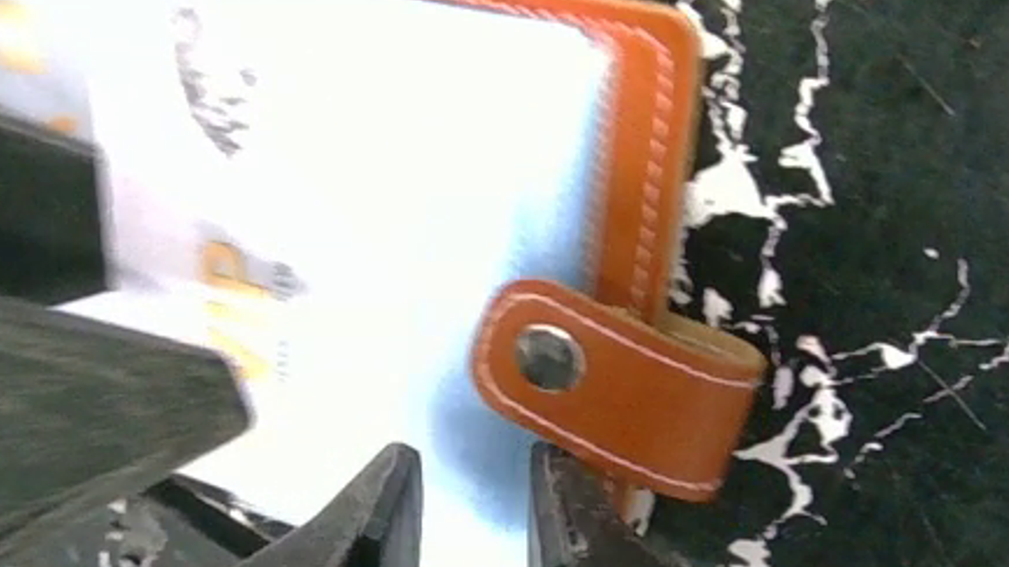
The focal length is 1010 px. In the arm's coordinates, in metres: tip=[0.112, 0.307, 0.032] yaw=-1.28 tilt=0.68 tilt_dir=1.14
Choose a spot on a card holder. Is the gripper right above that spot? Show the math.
Card holder: pixel (604, 372)
Spot straight below the gripper: (497, 441)
Error right in the image ≈ 0.021 m
Error up in the image ≈ 0.021 m
Image right, in the arm's axes = (cos(yaw), sin(yaw)) = (cos(-1.28), sin(-1.28)) = (0.287, -0.958)
Image up, in the arm's axes = (-sin(yaw), cos(yaw)) = (0.958, 0.287)
Move = error right × image right + error up × image up = 0.021 × (0.287, -0.958) + 0.021 × (0.958, 0.287) = (0.026, -0.014) m
Target = tip + move = (0.112, 0.307) + (0.026, -0.014) = (0.138, 0.293) m
Length of the move = √(0.026² + (-0.014)²) = 0.030 m
Lined up (within 0.02 m)? 0.030 ≥ 0.02, so no
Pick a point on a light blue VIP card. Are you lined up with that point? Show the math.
Light blue VIP card: pixel (343, 131)
Spot straight below the gripper: (497, 441)
Error right in the image ≈ -0.024 m
Error up in the image ≈ 0.045 m
Image right, in the arm's axes = (cos(yaw), sin(yaw)) = (cos(-1.28), sin(-1.28)) = (0.287, -0.958)
Image up, in the arm's axes = (-sin(yaw), cos(yaw)) = (0.958, 0.287)
Move = error right × image right + error up × image up = -0.024 × (0.287, -0.958) + 0.045 × (0.958, 0.287) = (0.036, 0.036) m
Target = tip + move = (0.112, 0.307) + (0.036, 0.036) = (0.148, 0.343) m
Length of the move = √(0.036² + 0.036²) = 0.051 m
Lined up (within 0.02 m)? 0.051 ≥ 0.02, so no
